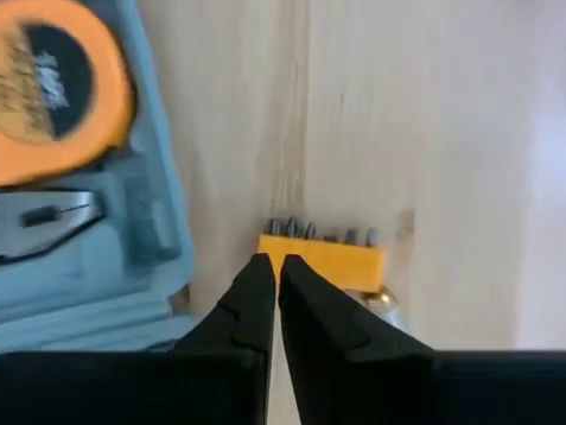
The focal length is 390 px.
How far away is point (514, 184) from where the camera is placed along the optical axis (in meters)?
0.17

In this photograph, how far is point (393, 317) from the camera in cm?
16.5

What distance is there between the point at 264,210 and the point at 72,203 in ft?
0.24

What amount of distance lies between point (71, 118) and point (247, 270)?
0.08 m

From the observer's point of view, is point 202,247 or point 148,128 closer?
point 148,128

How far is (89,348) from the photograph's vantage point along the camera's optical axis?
0.453ft

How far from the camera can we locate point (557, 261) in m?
0.17

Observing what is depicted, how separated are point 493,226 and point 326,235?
0.07 metres

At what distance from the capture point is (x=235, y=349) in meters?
0.06

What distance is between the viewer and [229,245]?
15.9 centimetres

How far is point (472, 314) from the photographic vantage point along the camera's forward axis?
17.2 cm

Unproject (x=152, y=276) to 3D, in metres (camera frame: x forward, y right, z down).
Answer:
(0.135, -0.047, 0.023)

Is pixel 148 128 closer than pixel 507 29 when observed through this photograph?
Yes

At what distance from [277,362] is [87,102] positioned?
12.6 centimetres

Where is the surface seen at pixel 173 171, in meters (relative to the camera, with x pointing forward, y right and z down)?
(0.130, -0.038, -0.014)

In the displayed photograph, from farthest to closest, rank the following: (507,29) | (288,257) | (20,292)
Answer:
(507,29), (20,292), (288,257)

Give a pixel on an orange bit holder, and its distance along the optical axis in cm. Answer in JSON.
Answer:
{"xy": [328, 257], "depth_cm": 15.2}

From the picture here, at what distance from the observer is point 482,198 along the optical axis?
167 millimetres
